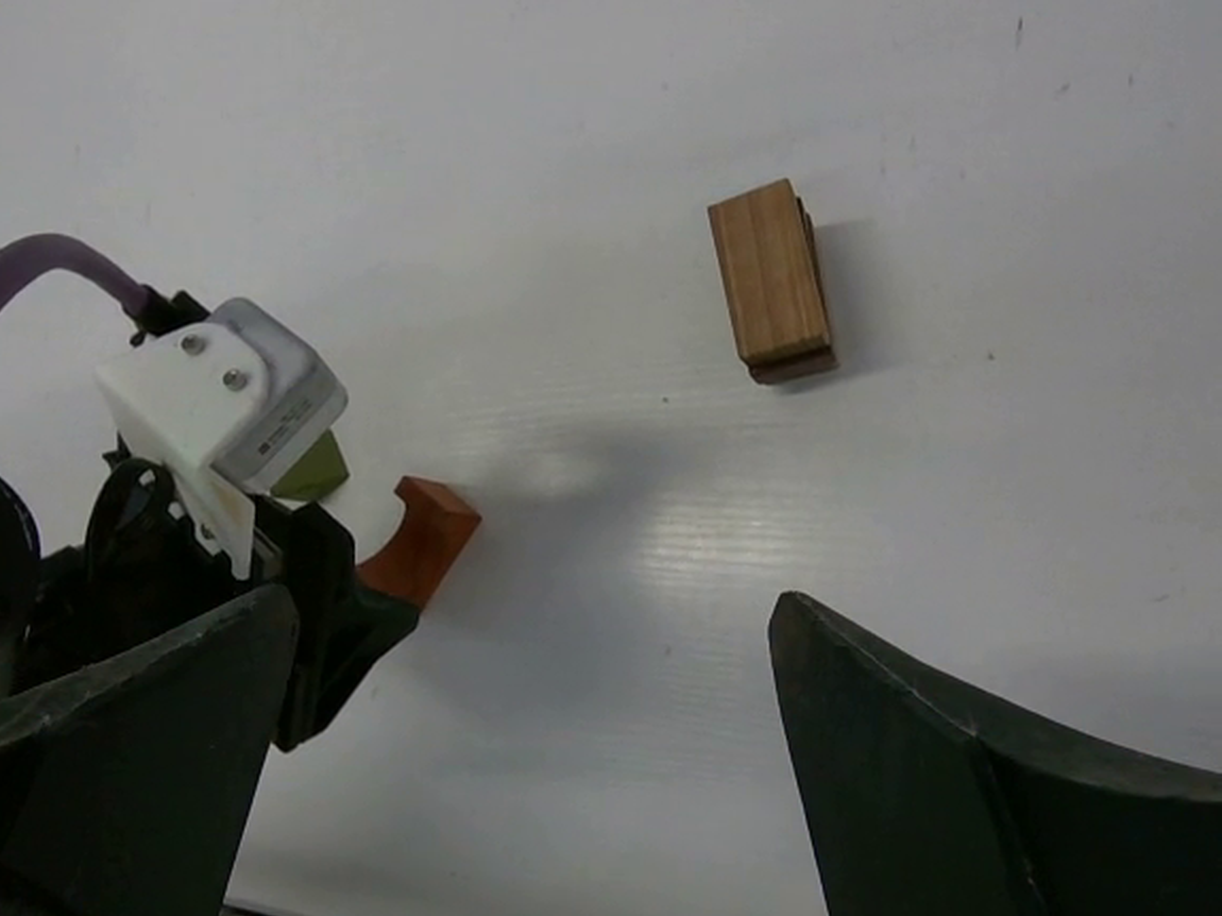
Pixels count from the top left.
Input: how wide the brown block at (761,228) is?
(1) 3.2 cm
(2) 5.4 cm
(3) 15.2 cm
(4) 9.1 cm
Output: 1
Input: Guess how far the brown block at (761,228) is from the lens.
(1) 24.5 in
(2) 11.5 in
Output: 2
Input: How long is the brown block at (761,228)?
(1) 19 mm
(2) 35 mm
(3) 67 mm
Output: 3
